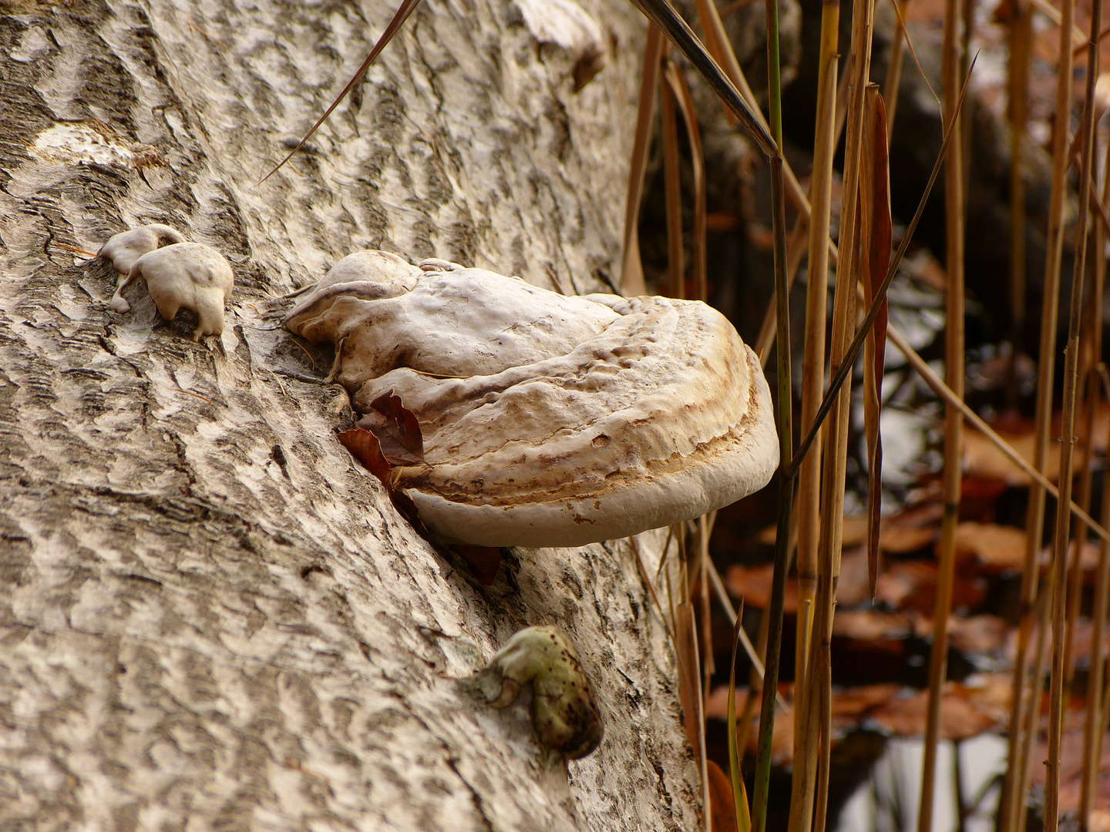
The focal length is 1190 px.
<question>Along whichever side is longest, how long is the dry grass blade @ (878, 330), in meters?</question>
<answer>0.149 m</answer>
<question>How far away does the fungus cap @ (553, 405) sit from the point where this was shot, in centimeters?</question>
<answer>33.4 cm</answer>
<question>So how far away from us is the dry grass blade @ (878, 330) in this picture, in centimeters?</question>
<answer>35.1 cm</answer>
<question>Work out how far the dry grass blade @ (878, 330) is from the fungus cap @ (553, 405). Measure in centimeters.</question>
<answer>10.0 cm</answer>
